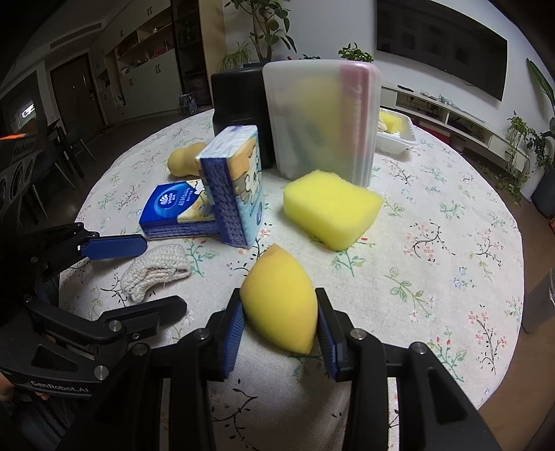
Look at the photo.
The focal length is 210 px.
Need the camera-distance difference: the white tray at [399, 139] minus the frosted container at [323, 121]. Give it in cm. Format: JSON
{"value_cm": 6.9}
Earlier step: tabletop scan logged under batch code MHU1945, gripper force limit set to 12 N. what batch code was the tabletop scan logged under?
MHU1945
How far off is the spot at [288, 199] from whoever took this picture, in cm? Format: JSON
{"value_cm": 16.0}
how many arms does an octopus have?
An octopus has eight arms.
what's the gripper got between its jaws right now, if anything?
It has a yellow, faceted, rounded object between its black jaws.
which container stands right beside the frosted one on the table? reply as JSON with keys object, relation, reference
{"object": "black container", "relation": "next to", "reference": "frosted container"}
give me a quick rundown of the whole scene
A black gripper is working over a round table with a floral cloth, in what looks like a living room. On the table are yellow objects, small blue boxes, a whitish textured lump, a black container and a frosted one, and a white tray at the back. Behind it are a wall-mounted TV over a low white cabinet, some plants and shelving.
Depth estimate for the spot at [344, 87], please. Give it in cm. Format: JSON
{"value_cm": 12.9}
